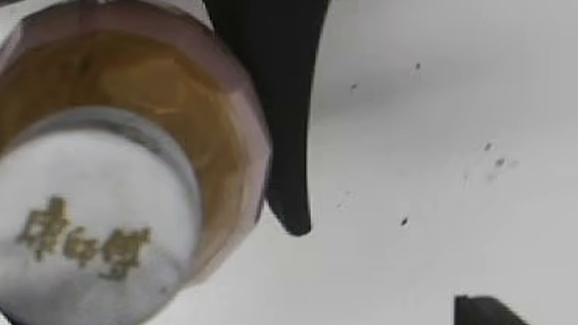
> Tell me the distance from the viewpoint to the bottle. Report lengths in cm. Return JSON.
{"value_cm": 10.2}
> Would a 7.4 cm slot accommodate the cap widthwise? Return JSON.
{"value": true}
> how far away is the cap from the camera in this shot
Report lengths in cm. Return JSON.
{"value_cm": 10.2}
